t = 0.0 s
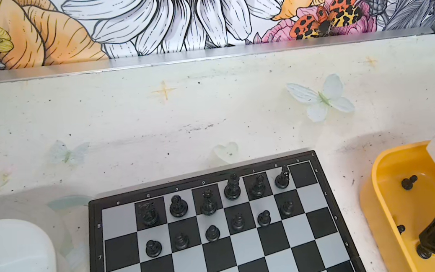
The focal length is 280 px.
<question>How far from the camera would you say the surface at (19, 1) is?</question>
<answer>about 0.429 m</answer>
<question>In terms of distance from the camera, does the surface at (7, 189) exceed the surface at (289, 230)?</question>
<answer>yes</answer>
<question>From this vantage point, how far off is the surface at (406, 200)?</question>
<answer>about 0.351 m</answer>
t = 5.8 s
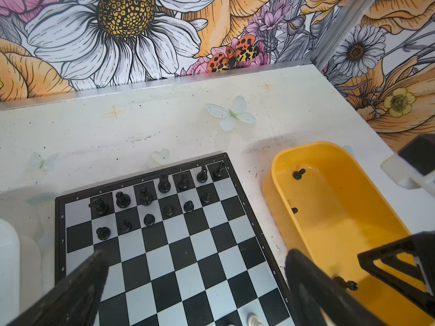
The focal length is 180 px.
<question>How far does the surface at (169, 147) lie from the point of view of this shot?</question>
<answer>about 0.348 m</answer>
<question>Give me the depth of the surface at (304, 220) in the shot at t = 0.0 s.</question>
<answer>about 0.328 m</answer>
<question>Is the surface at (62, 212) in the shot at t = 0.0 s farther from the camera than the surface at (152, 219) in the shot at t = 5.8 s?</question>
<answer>yes</answer>
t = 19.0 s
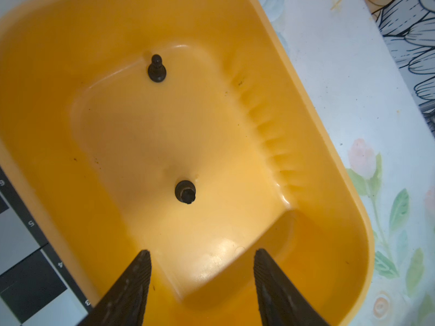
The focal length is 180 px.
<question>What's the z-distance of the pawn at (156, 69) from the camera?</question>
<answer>about 0.147 m</answer>
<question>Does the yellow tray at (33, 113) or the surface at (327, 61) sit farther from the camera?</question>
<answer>the surface at (327, 61)</answer>
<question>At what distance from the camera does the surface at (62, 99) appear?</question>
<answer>about 0.127 m</answer>
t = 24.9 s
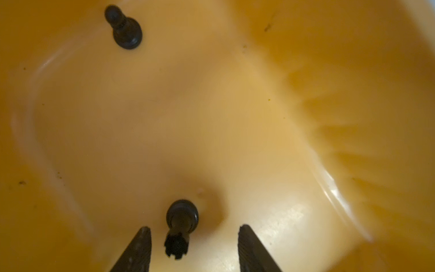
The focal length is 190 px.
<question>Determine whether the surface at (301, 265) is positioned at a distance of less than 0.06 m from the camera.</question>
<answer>no</answer>
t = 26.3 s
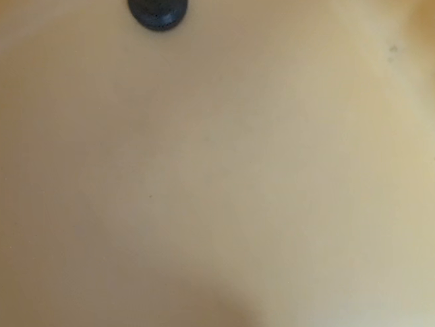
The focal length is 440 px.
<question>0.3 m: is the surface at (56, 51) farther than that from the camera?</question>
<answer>no</answer>
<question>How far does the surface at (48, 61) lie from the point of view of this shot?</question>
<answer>about 0.125 m</answer>
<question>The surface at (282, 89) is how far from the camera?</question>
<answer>about 0.125 m</answer>
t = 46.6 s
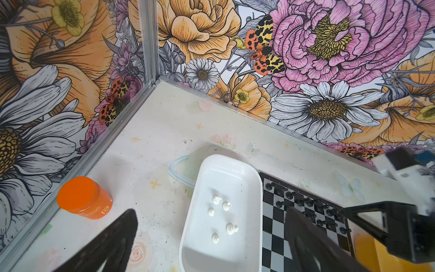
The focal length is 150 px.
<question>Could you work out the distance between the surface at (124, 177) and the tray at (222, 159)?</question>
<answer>about 0.250 m</answer>
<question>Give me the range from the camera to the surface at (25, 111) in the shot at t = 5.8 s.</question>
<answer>about 0.313 m</answer>
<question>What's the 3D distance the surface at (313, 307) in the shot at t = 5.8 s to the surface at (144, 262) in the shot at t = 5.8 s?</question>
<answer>about 0.217 m</answer>
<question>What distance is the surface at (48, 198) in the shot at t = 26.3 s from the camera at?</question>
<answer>about 0.121 m</answer>
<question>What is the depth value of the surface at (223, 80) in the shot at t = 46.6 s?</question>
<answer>about 0.567 m</answer>
